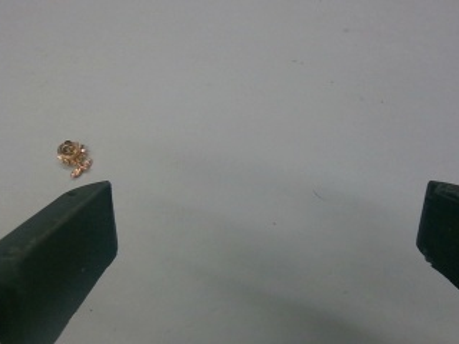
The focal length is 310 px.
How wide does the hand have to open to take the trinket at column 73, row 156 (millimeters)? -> 15
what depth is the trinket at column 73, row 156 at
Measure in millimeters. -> 173
